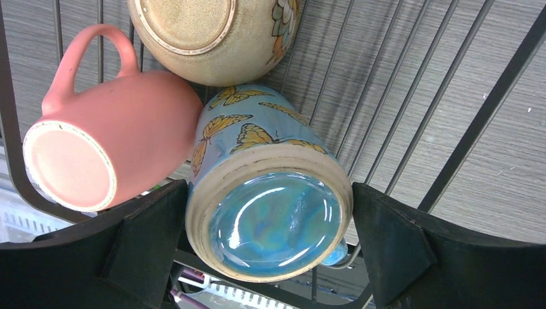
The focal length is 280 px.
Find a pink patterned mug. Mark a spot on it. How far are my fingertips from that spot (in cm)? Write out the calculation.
Where the fingertips would meet: pixel (267, 189), depth ≈ 14.9 cm
Pink patterned mug: pixel (109, 140), depth ≈ 14.9 cm
Forward = object depth − fingertip depth = 14.9 − 14.9 = 0.0 cm
Right of the fingertips ≈ -8.5 cm
Down from the fingertips ≈ -2.7 cm
Distance = √(forward² + right² + down²) = √(0.0² + (-8.5)² + (-2.7)²) = 8.9 cm
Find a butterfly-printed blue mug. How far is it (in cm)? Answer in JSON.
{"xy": [270, 210], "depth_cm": 12.6}
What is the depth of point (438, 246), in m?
0.07
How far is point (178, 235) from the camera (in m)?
0.14
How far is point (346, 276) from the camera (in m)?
0.31
